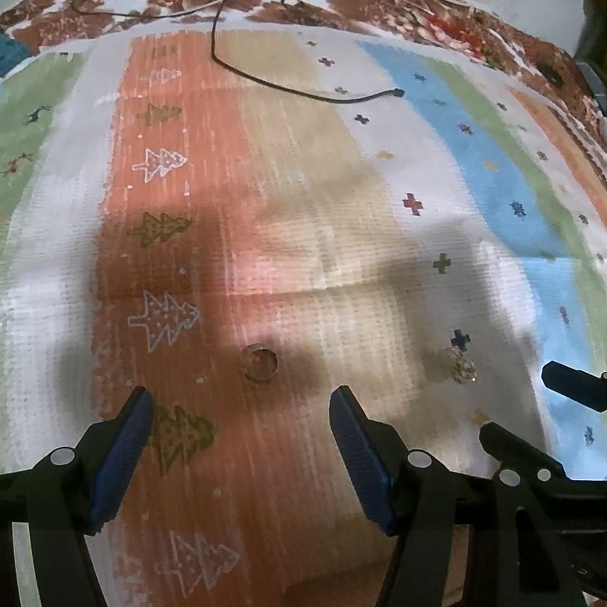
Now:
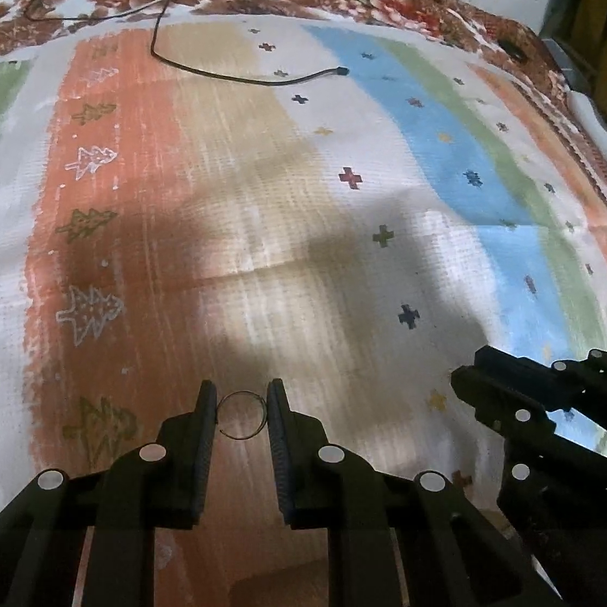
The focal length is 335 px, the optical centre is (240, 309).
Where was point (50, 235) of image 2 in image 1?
[121, 237]
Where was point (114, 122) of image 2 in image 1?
[181, 126]
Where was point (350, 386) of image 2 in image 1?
[409, 403]
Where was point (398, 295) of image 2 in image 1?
[452, 320]
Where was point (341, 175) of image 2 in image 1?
[405, 201]
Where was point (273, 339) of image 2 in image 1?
[343, 356]
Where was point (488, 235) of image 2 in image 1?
[530, 266]
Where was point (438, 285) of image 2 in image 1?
[487, 312]
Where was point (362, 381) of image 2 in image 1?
[419, 399]
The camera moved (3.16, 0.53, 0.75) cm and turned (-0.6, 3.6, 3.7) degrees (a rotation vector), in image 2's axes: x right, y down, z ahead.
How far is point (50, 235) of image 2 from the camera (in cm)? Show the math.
Match in image 1: (121, 237)
Lens distortion: too large to triangulate
Depth by eye ≈ 19.1 cm
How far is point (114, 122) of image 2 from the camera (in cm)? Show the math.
Match in image 1: (181, 126)
Lens distortion: too large to triangulate
Depth by eye ≈ 23.8 cm
